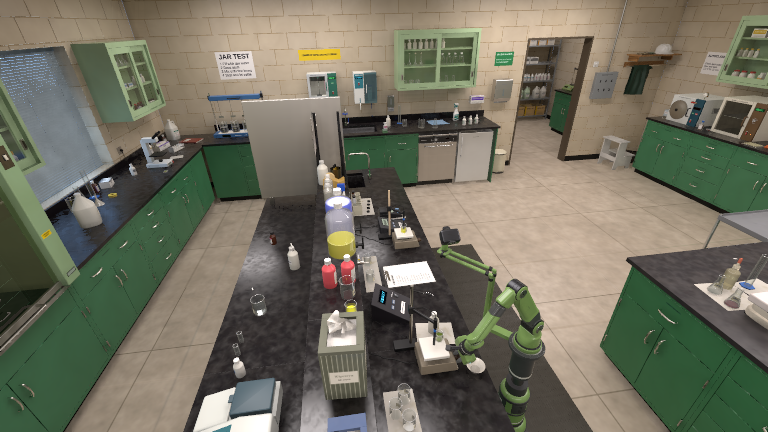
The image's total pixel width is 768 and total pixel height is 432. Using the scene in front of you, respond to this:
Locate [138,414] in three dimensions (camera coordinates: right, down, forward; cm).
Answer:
(-170.5, 137.9, 239.7)

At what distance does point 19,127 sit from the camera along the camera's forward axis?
2.507 metres

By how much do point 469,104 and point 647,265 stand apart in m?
4.096

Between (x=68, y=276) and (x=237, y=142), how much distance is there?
115.89 inches

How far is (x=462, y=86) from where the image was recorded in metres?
5.215

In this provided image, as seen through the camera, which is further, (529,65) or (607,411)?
(529,65)

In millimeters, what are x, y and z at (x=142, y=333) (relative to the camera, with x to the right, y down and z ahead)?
(-2123, 1033, 3034)

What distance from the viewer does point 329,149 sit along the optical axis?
2.930 meters

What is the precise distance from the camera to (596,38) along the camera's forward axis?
5.467 m

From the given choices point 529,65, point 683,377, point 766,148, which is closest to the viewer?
point 683,377

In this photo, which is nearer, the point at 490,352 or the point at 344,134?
the point at 490,352

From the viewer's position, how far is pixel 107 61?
358.4 centimetres

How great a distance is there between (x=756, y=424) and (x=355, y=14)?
5.455 metres

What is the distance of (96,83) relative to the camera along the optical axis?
3664mm

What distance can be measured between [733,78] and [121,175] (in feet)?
25.442

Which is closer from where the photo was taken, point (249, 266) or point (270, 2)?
point (249, 266)

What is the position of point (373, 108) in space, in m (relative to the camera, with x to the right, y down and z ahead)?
(-0.168, -1.717, 5.512)

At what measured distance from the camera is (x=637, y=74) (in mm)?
5733

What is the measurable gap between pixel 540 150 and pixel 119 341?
23.586ft

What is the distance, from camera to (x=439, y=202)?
16.736ft

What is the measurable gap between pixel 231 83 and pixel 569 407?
548.9cm

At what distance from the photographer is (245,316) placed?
1.915 m

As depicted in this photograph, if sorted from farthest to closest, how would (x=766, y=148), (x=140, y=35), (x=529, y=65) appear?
1. (x=529, y=65)
2. (x=140, y=35)
3. (x=766, y=148)
